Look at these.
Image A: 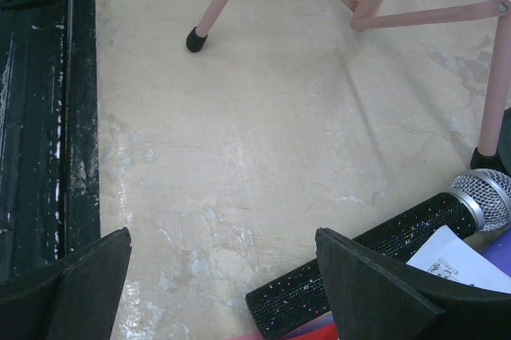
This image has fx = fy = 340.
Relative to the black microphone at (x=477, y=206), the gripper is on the left.
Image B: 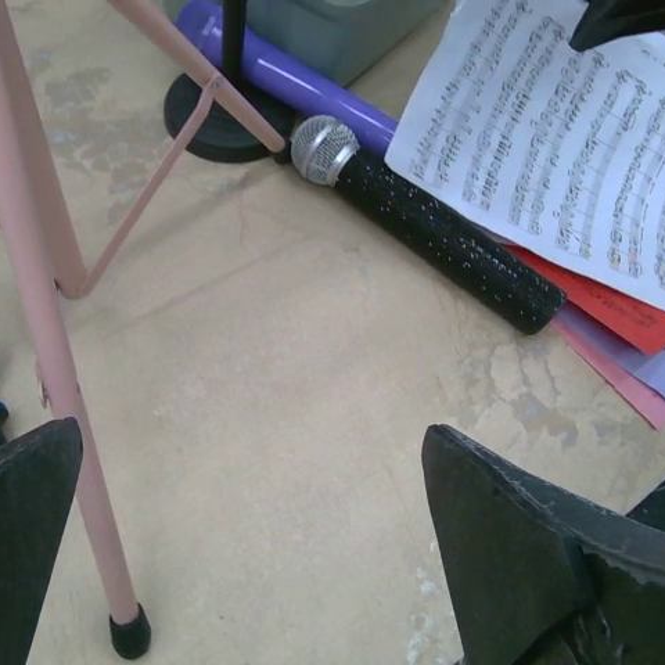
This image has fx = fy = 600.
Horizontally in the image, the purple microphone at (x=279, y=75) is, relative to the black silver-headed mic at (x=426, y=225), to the left.
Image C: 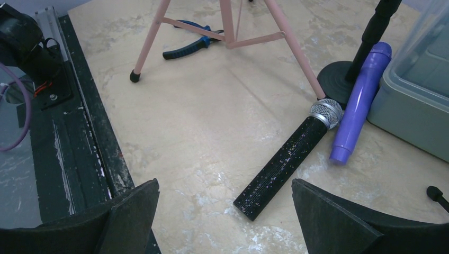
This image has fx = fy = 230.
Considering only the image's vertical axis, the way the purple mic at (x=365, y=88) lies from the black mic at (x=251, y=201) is up.
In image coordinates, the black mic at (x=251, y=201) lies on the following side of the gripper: right.
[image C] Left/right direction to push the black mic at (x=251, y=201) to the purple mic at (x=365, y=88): right.
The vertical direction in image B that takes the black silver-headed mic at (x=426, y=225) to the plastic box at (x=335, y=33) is up.
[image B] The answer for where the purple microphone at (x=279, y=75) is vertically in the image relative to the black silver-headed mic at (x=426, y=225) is up.
